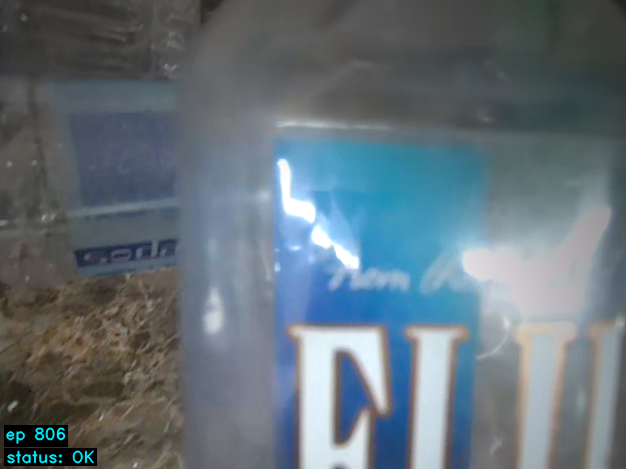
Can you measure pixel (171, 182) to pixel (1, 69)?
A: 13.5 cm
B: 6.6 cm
B: 6.6 cm
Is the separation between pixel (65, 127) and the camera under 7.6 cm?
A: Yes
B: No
B: No
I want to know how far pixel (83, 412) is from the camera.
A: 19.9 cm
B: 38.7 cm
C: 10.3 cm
A: 19.9 cm
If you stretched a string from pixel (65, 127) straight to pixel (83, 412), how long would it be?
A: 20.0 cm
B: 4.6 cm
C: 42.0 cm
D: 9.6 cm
D: 9.6 cm
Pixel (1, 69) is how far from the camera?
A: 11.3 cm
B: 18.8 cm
B: 18.8 cm
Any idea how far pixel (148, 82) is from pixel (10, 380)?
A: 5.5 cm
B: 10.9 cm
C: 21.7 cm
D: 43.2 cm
B: 10.9 cm
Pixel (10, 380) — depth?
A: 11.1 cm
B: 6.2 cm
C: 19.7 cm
C: 19.7 cm
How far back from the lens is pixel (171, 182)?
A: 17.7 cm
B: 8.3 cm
A: 17.7 cm
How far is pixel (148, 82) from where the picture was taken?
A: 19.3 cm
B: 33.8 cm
A: 19.3 cm
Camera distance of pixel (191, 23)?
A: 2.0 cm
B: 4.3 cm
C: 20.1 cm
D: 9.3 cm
C: 20.1 cm
